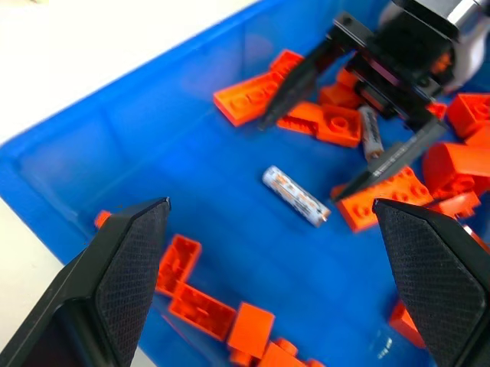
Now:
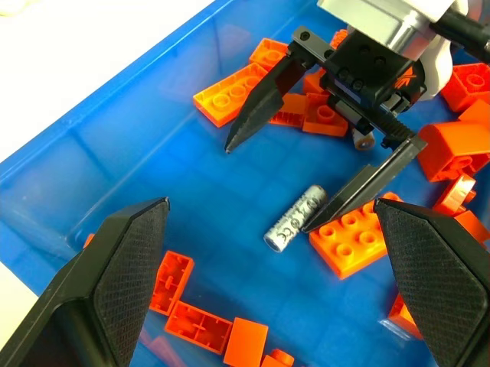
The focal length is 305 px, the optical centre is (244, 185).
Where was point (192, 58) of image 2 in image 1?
[218, 57]
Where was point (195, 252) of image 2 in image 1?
[203, 238]
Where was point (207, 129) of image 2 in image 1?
[223, 128]
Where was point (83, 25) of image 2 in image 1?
[112, 22]
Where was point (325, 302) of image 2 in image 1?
[328, 301]
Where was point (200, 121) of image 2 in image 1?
[217, 120]
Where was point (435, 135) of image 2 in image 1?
[441, 151]
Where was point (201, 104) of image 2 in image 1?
[221, 102]
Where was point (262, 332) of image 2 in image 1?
[268, 320]
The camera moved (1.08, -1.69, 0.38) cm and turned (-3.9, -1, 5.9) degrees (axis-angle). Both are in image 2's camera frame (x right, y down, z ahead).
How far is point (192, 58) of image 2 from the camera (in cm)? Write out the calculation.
In image 1: (218, 57)
Lens distortion: small
With the camera's turn undone = (218, 57) rotated by (3.9, 1, -5.9) degrees = (208, 35)
Disparity in y = 35 − 58 = -23 px
Pixels from centre = 35 − 185 = -150 px
Depth = (focal length × move down − pixels from centre × move ahead) / disparity = (305 × (-1.69) − (-150) × 0.38) / (-23) = (-515.45 − (-57)) / (-23) = -458.45 / (-23) = 19.9 cm
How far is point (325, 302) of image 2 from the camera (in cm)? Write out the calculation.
In image 1: (328, 301)
Lens distortion: small
With the camera's turn undone = (328, 301) rotated by (3.9, 1, -5.9) degrees = (342, 269)
Disparity in y = 269 − 302 = -33 px
Pixels from centre = 269 − 185 = 84 px
Depth = (focal length × move down − pixels from centre × move ahead) / disparity = (305 × (-1.69) − 84 × 0.38) / (-33) = (-515.45 − 31.92) / (-33) = -547.37 / (-33) = 16.6 cm
